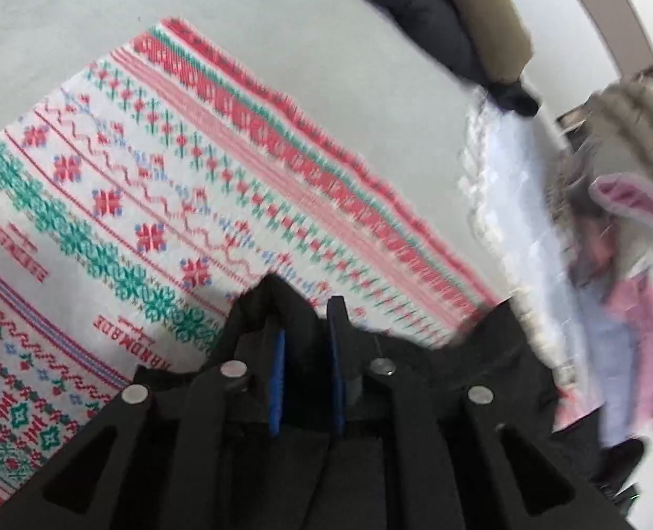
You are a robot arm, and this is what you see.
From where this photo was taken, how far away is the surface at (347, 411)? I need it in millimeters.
74 mm
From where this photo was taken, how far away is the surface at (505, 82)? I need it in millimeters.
360 mm
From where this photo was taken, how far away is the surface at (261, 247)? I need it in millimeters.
164 mm
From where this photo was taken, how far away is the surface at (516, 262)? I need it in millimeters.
336 mm
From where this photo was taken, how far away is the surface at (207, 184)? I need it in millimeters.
154 mm
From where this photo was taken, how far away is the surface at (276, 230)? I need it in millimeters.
172 mm
